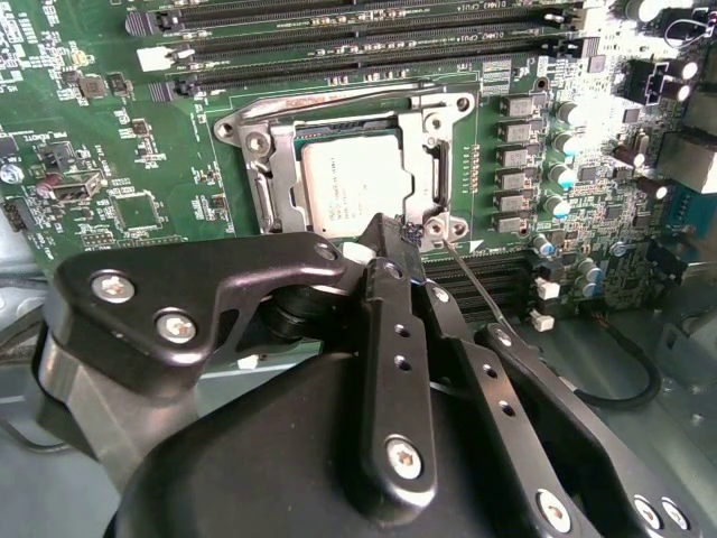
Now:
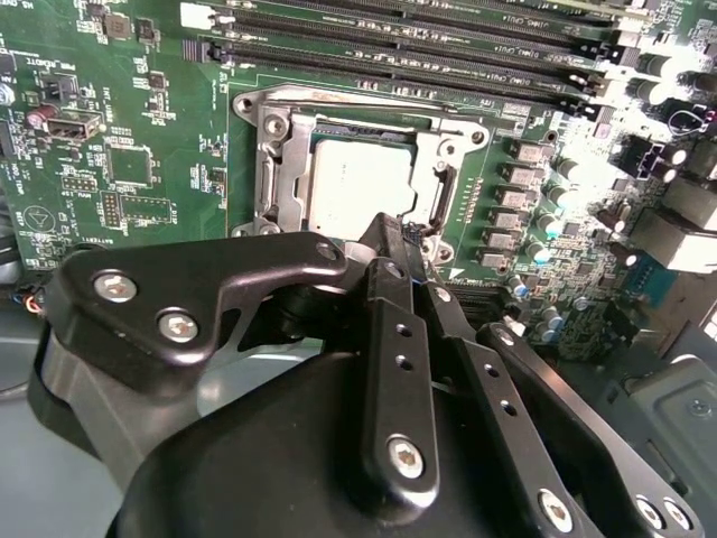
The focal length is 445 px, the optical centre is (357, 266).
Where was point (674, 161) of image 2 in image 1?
[686, 76]
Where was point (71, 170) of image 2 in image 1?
[87, 228]
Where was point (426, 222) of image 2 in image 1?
[430, 201]
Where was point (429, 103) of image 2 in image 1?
[404, 82]
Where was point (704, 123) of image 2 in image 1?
[708, 27]
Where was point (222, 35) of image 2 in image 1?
[187, 69]
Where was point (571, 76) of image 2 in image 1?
[547, 16]
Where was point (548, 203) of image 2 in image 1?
[555, 153]
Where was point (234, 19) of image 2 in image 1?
[193, 51]
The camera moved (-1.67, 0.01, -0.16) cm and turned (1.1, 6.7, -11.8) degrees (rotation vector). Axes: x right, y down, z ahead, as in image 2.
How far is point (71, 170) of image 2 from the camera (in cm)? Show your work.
Same point in image 1: (87, 228)
Lens distortion: small
Corrected for the turn = (87, 228) rotated by (-1.1, -6.7, 11.8) degrees = (25, 169)
Shift in x = 25 - 71 = -46 px
Pixels from centre = 25 - 357 = -332 px
Depth = (focal length × move right - pixels from centre × move ahead) / shift = (445 × (-1.67) - (-332) × (-0.16)) / (-46) = (-743.15 - 53.12) / (-46) = -796.27 / (-46) = 17.3 cm
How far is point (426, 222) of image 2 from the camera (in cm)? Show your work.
Same point in image 1: (430, 201)
Lens distortion: small
Corrected for the turn = (430, 201) rotated by (-1.1, -6.7, 11.8) degrees = (388, 221)
Shift in x = 388 - 426 = -38 px
Pixels from centre = 388 - 357 = 31 px
Depth = (focal length × move right - pixels from centre × move ahead) / shift = (445 × (-1.67) - 31 × (-0.16)) / (-38) = (-743.15 - (-4.96)) / (-38) = -738.19 / (-38) = 19.4 cm
